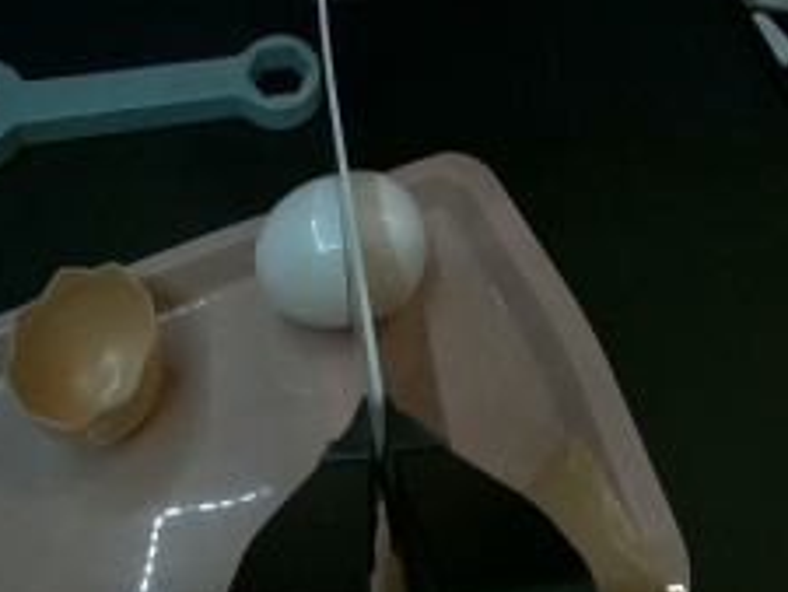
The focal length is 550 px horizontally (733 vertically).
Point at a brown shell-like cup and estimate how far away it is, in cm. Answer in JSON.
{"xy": [85, 362], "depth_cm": 17.5}
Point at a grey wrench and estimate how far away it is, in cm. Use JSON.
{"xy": [19, 113], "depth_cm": 21.0}
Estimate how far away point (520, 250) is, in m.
0.193
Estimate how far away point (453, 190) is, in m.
0.208
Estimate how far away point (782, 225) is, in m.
0.222
